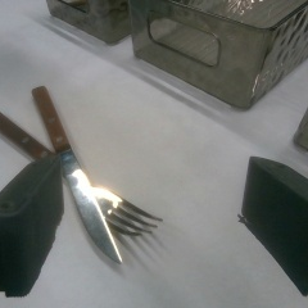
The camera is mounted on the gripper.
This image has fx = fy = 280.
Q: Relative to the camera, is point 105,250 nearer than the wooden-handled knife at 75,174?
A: yes
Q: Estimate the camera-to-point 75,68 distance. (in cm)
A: approx. 31.4 centimetres
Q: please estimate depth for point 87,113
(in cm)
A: approx. 26.5 centimetres
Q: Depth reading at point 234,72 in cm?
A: approx. 23.6 centimetres
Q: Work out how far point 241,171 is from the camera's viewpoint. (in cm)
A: approx. 21.8 centimetres
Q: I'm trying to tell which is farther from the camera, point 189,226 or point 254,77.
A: point 254,77
